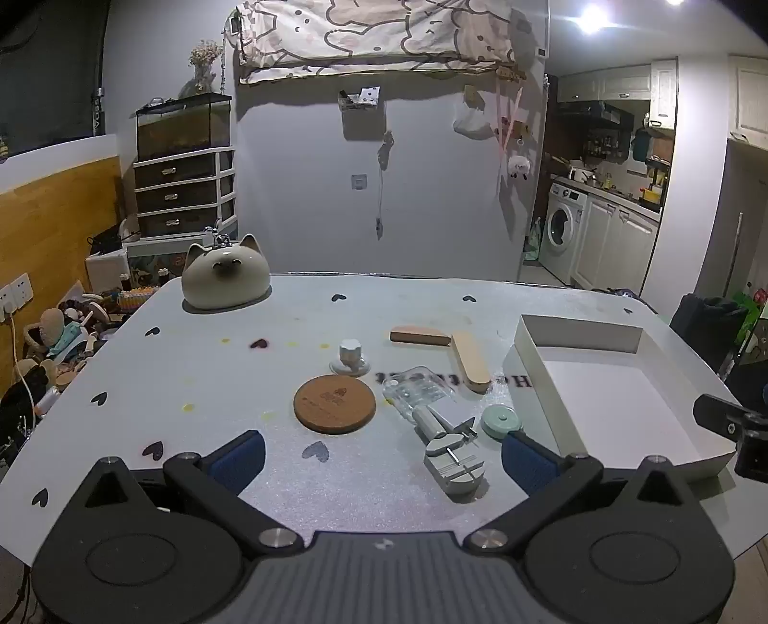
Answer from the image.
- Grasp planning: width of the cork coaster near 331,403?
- 0.097 m
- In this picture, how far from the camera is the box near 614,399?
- 0.446 m
